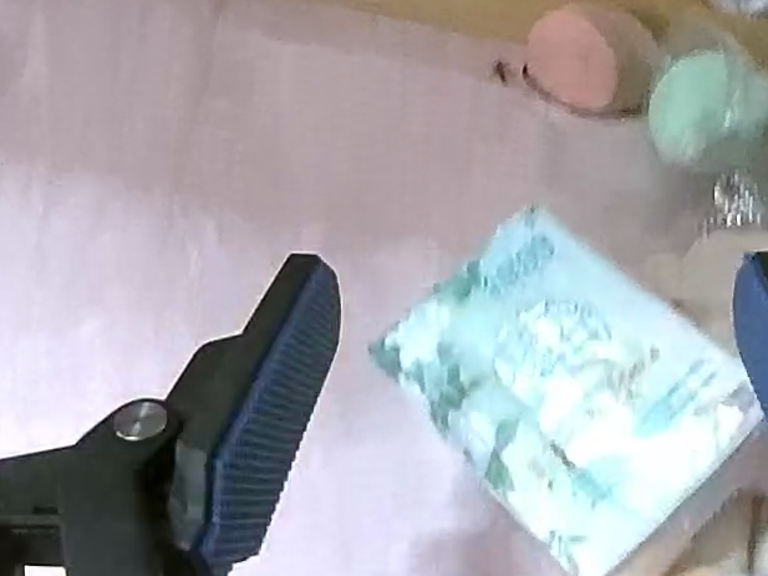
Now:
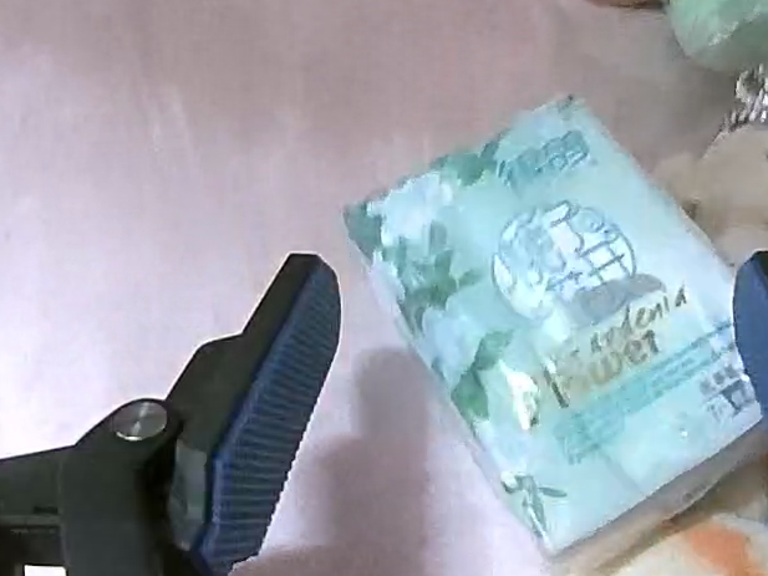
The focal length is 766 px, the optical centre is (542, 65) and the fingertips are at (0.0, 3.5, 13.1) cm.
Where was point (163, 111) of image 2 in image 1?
[198, 238]
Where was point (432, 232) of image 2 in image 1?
[440, 350]
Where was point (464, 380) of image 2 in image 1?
[491, 462]
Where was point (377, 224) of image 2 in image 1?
[396, 352]
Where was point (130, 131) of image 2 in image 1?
[170, 258]
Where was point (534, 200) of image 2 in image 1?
[520, 302]
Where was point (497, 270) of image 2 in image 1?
[498, 369]
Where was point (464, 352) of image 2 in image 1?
[485, 441]
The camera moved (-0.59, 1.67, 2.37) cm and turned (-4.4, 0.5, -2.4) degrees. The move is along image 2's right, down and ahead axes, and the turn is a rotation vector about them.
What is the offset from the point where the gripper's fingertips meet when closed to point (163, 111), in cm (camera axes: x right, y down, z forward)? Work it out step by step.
Same point in image 1: (198, 238)
Lens distortion: too large to triangulate
Depth ≈ 15.6 cm
Right of the camera ≈ -8.5 cm
Down from the camera ≈ 1.0 cm
From the fingertips = (right, down, depth) − fingertips = (-8.5, 1.0, 15.6) − (0.0, 3.5, 13.1) = (-8.5, -2.5, 2.5) cm
Between the fingers? no
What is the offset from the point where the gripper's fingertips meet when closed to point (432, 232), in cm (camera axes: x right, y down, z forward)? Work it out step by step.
Same point in image 1: (440, 350)
Lens distortion: too large to triangulate
Depth ≈ 13.1 cm
Right of the camera = (x − centre x) × depth ÷ focal length = (432 − 542) × 13.1 ÷ 766 = -1.9 cm
Down from the camera = (y − centre y) × depth ÷ focal length = (232 − 65) × 13.1 ÷ 766 = 2.9 cm
From the fingertips = (right, down, depth) − fingertips = (-1.9, 2.9, 13.1) − (0.0, 3.5, 13.1) = (-1.9, -0.6, 0.0) cm
Between the fingers? yes
